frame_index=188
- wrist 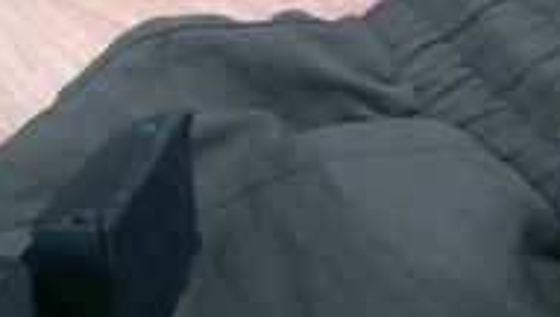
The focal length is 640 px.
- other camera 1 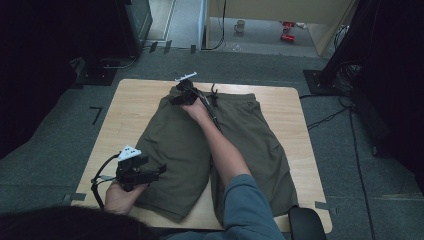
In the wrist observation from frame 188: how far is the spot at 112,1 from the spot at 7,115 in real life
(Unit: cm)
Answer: approximately 4.0 cm
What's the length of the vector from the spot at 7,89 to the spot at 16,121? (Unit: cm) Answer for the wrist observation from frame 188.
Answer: approximately 1.1 cm
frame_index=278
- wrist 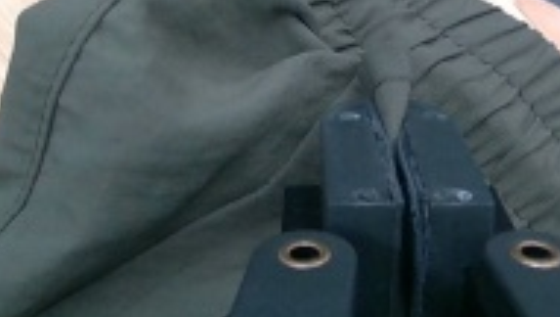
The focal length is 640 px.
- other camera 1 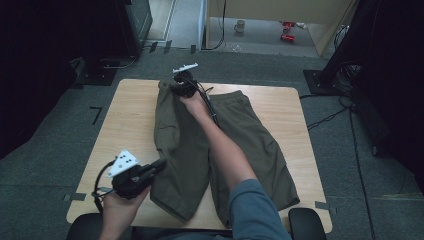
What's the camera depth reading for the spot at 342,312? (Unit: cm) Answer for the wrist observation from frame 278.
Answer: approximately 6.2 cm
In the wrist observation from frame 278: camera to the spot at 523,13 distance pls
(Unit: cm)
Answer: approximately 24.4 cm
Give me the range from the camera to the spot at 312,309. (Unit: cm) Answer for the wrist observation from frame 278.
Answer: approximately 6.3 cm
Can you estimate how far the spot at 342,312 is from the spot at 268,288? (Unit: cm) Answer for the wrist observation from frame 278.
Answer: approximately 0.8 cm
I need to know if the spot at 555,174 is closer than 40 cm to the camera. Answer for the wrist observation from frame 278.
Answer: yes
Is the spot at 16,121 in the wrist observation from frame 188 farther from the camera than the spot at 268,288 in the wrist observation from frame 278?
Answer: yes
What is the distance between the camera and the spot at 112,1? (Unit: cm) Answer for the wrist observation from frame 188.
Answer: approximately 17.4 cm
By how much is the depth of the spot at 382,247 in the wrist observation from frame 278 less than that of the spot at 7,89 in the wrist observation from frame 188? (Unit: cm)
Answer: 8.7 cm
